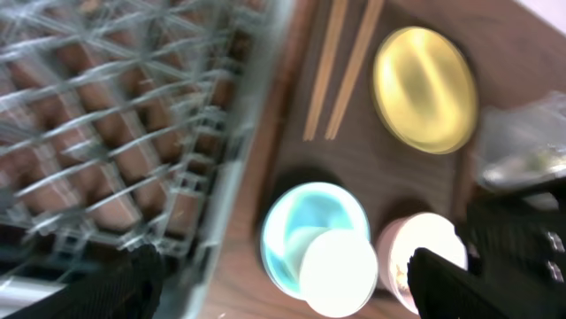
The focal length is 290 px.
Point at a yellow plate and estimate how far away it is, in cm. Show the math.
Location: (425, 93)
Opposite edges: (425, 28), (425, 151)
Span in pixels = 151 − 28 = 123 px
Actual span ≈ 18.3 cm
Distance = focal length × actual span ÷ span in pixels = 290 × 18.3 ÷ 123 = 43.1 cm
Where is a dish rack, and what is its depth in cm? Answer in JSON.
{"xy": [136, 76], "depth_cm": 29.0}
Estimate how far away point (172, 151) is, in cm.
29.7
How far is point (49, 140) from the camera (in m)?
0.26
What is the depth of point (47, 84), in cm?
26.1
